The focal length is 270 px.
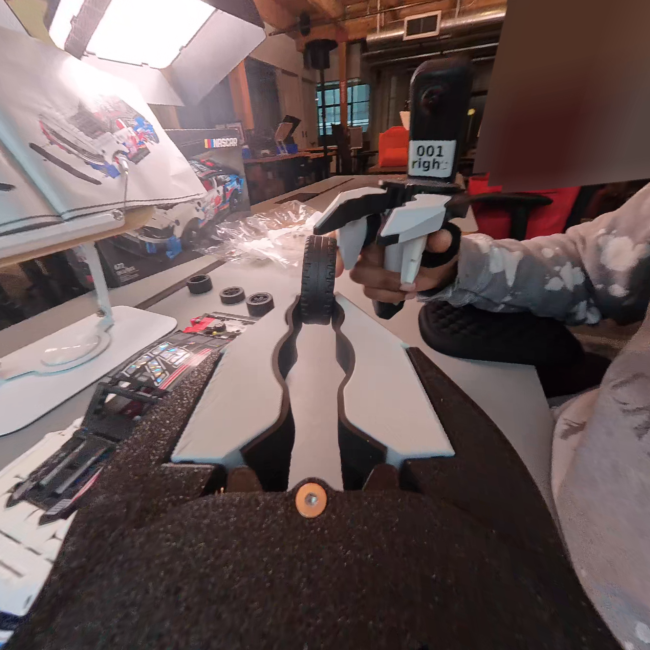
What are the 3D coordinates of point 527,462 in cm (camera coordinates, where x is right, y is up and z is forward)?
(16.7, -11.3, 22.4)

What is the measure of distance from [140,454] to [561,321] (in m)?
0.44

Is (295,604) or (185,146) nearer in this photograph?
(295,604)

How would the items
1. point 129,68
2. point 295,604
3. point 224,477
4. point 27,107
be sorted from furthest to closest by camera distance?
1. point 129,68
2. point 27,107
3. point 224,477
4. point 295,604

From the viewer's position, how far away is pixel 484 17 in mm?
4694

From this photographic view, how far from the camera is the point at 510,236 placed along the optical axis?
1.00m

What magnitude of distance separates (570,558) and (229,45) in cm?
81.8

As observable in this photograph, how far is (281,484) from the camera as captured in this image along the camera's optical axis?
214 mm

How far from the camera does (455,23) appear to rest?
15.901 ft

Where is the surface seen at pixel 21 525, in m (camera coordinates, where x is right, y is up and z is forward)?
(-0.179, -0.118, 0.161)

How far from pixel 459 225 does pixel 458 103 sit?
53.8 centimetres

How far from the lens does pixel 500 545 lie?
1.81 inches

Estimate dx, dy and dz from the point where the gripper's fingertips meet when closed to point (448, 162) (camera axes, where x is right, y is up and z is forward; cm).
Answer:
(11.0, 13.0, 9.0)

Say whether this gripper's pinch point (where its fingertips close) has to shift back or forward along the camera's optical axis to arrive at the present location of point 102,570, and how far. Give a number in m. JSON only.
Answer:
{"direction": "back", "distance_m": 0.109}

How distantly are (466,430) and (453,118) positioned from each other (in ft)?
0.83

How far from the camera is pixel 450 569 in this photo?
43 mm

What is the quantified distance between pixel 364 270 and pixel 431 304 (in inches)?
7.29

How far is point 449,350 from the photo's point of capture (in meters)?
0.33

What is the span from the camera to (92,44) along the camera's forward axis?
0.45 m

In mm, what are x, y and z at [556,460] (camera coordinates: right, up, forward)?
(183, -107, 215)

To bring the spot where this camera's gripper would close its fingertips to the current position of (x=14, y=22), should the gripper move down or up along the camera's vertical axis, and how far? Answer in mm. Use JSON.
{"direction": "up", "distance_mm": 320}

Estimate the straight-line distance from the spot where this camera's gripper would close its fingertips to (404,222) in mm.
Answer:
65

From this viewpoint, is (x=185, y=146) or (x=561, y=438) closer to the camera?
(x=561, y=438)

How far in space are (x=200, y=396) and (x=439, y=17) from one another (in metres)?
7.64

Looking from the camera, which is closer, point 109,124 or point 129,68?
point 109,124

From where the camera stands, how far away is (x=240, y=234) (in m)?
0.62

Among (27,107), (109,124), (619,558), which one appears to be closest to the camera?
(619,558)
